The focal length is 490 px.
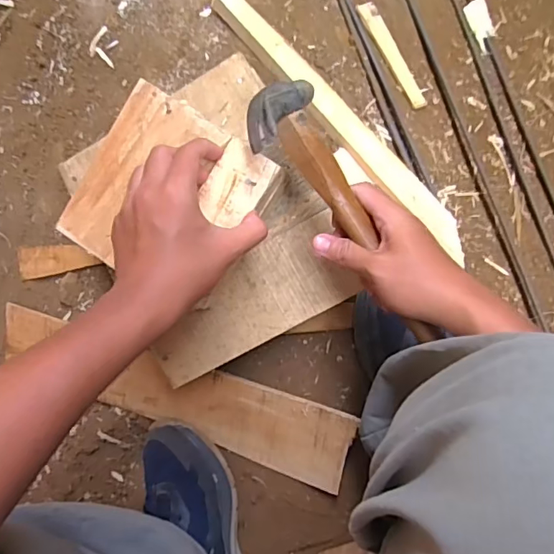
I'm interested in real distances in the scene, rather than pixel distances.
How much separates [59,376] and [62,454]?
0.442 m

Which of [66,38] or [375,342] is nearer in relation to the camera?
[375,342]

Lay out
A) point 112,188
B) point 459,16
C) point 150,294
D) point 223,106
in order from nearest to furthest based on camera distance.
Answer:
point 150,294 → point 112,188 → point 223,106 → point 459,16

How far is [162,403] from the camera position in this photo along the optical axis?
616 millimetres

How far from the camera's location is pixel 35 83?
671 mm

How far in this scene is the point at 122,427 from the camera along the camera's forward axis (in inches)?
25.53

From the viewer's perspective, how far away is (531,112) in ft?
2.064

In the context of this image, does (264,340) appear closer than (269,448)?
Yes

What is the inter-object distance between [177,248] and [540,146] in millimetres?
513

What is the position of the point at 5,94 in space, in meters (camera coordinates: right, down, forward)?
(-0.384, -0.258, 0.695)

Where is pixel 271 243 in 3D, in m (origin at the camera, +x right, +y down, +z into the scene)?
(-0.006, -0.034, 0.493)

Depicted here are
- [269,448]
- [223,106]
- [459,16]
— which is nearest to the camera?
[223,106]

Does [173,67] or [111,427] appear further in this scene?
[111,427]

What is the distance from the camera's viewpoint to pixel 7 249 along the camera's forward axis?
26.94 inches

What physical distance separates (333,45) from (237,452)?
511 millimetres

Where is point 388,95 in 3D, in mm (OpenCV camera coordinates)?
(141, -229, 615)

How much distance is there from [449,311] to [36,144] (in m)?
0.589

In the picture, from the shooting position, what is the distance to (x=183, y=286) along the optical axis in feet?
1.147

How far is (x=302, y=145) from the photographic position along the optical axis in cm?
38.4

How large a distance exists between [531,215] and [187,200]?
466mm

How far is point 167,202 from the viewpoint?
0.353m

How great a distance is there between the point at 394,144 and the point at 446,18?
0.625ft

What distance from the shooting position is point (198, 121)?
0.422 metres
